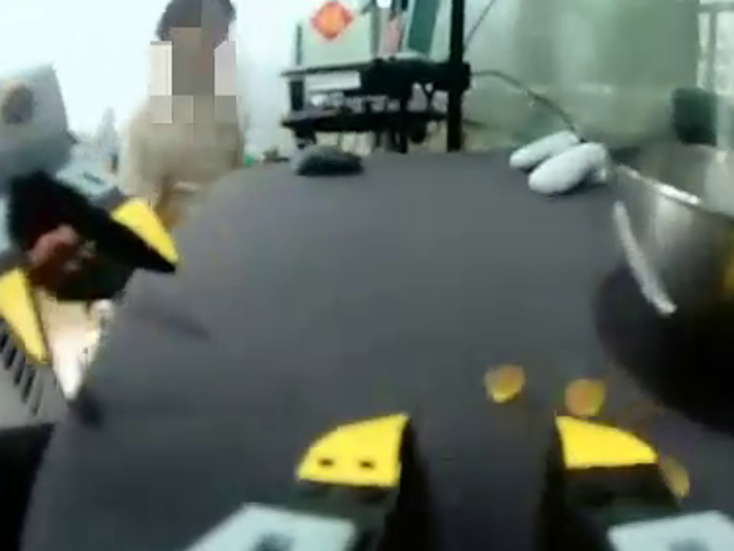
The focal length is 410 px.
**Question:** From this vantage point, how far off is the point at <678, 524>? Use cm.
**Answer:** approx. 4.4 cm

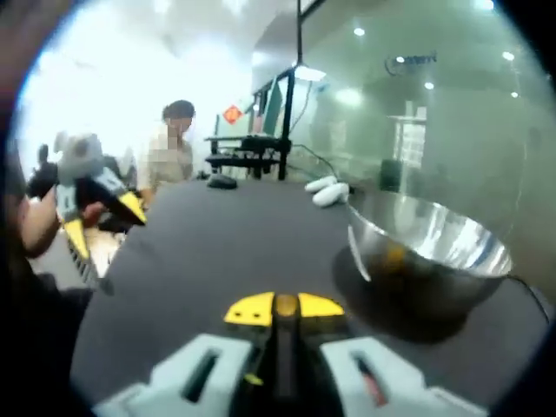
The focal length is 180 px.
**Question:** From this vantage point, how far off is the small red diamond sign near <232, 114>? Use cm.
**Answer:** approx. 332.9 cm

